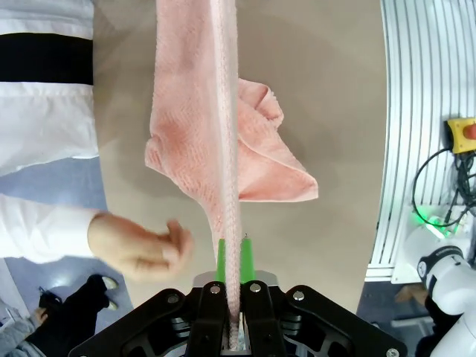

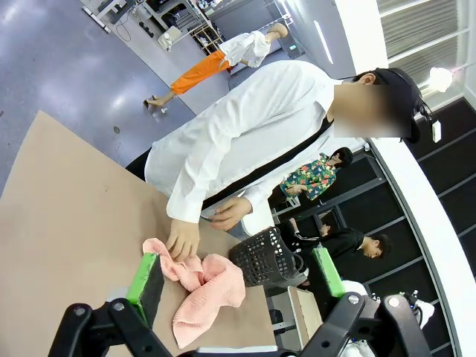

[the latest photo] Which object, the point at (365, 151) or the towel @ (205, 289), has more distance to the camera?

The point at (365, 151) is the farther one.

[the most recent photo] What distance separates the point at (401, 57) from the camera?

Depth: 3406 millimeters.

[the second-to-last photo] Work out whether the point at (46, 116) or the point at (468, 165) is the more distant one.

That's the point at (468, 165).

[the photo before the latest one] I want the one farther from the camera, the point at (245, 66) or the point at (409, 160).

The point at (409, 160), it's more distant.

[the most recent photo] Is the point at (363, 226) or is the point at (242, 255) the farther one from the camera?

the point at (363, 226)

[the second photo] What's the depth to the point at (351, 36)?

Estimated at 2984 millimeters.

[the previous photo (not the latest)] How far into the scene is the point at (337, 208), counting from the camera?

The camera is 493 millimeters from the point at (337, 208).

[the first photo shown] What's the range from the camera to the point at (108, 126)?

Somewhere near 529 millimeters.

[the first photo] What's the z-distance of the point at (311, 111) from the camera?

It's about 452 millimeters away.

